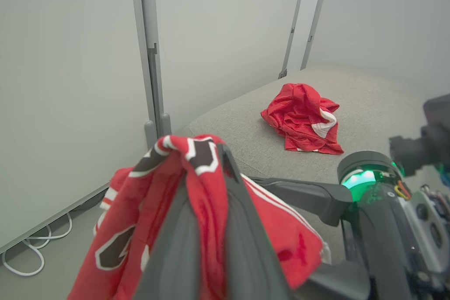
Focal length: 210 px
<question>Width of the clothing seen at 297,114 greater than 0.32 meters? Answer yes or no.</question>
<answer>no</answer>
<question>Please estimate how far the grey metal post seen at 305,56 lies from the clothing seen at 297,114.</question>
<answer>115.4 centimeters</answer>
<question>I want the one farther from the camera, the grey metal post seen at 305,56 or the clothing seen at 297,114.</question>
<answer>the grey metal post</answer>
